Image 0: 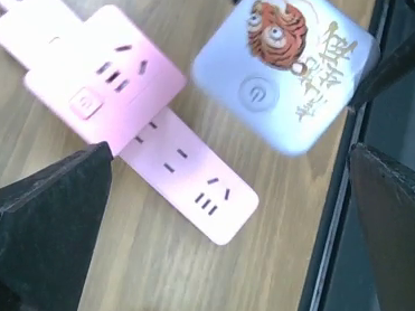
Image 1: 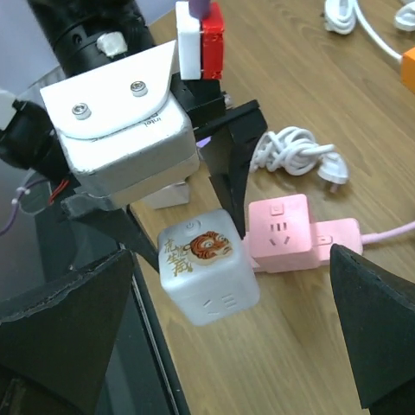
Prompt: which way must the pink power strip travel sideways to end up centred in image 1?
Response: Left

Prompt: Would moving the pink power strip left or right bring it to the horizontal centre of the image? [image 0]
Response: Right

